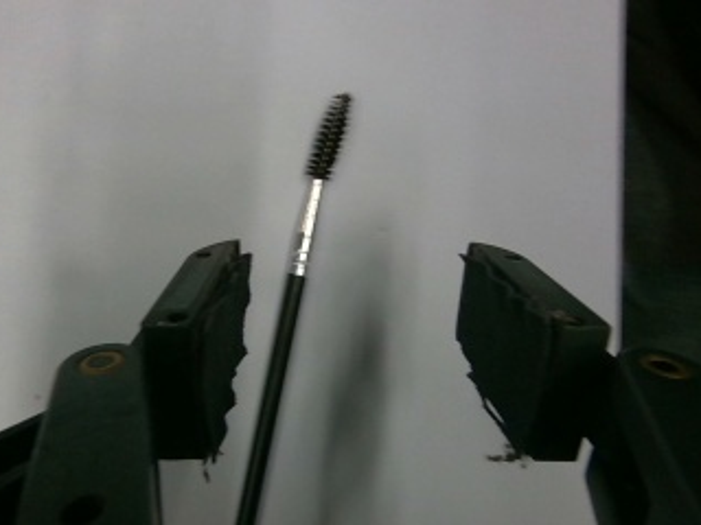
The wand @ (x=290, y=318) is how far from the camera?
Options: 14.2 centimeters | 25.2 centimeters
14.2 centimeters
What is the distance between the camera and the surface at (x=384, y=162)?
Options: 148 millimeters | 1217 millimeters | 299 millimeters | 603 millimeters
148 millimeters
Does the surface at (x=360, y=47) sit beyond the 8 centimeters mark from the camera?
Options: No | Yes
Yes
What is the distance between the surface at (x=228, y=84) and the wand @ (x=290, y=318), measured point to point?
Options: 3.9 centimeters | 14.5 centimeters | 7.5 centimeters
7.5 centimeters
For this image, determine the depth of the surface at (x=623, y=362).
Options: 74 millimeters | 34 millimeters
74 millimeters
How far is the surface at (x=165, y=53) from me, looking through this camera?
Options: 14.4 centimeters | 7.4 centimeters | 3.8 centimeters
14.4 centimeters
